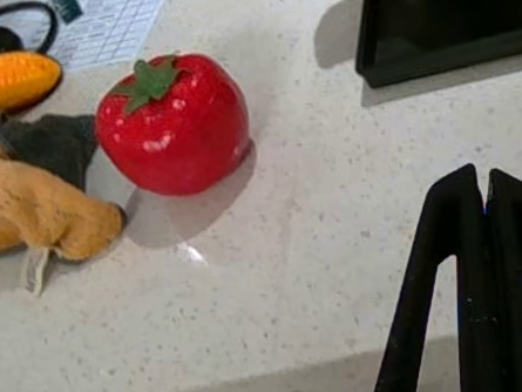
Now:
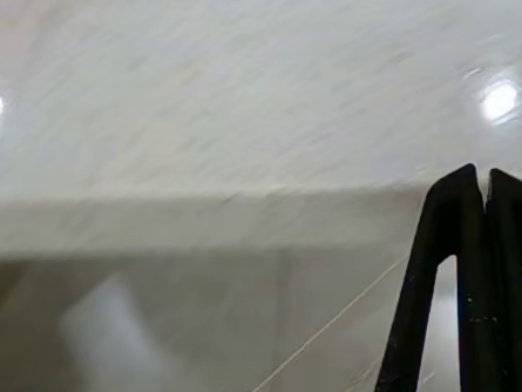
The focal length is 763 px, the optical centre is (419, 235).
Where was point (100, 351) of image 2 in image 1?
out of view
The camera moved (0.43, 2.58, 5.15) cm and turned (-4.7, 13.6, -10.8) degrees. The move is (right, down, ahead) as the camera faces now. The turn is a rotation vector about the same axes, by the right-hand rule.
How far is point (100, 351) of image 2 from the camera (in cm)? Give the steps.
Same point in image 1: out of view, so can't triangulate
Depth ≈ 125.4 cm
